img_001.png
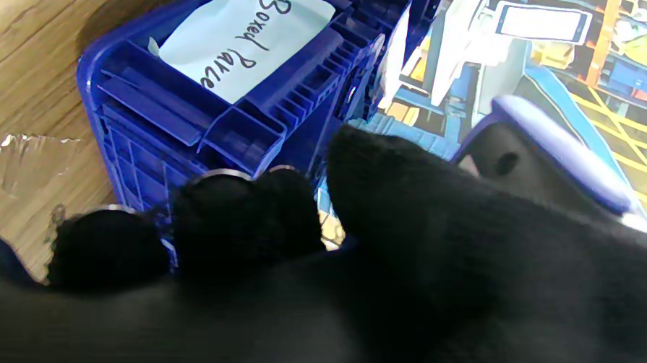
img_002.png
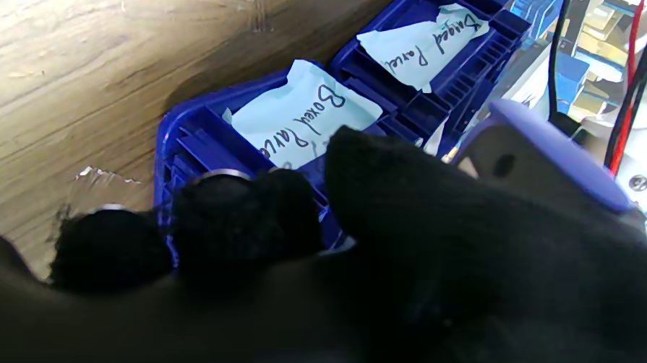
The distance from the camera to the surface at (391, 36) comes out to 46 centimetres.
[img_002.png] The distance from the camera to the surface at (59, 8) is 19 centimetres.
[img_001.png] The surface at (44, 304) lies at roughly 6 centimetres from the camera.
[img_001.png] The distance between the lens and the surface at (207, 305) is 7 centimetres.
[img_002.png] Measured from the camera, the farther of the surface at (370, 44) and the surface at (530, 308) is the surface at (370, 44).
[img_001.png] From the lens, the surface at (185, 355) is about 6 centimetres away.
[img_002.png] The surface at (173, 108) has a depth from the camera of 28 centimetres.
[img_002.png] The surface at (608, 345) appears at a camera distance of 7 centimetres.
